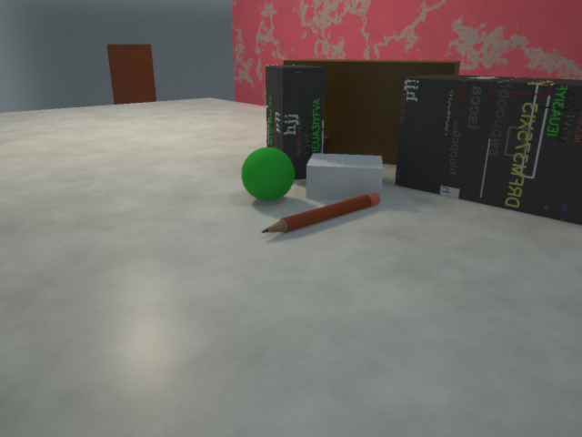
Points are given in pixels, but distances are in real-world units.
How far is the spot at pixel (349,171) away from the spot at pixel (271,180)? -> Roughly 8.1 cm
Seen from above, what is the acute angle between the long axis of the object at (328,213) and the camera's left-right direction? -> Roughly 40 deg
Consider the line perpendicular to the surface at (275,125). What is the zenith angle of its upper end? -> Roughly 90 deg
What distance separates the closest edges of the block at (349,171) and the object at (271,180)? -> Roughly 1.3 cm
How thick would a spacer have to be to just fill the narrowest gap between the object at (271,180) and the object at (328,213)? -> Roughly 4.9 cm
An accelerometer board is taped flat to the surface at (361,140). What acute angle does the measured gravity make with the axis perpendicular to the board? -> Roughly 90 deg
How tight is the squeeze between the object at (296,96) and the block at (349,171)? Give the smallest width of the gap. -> Roughly 1.7 cm
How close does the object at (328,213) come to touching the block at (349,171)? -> Roughly 0.4 cm
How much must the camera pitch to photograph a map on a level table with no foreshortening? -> Roughly 69 deg
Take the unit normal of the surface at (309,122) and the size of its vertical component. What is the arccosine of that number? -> Roughly 90 deg
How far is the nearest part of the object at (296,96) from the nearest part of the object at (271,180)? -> Roughly 4.4 cm
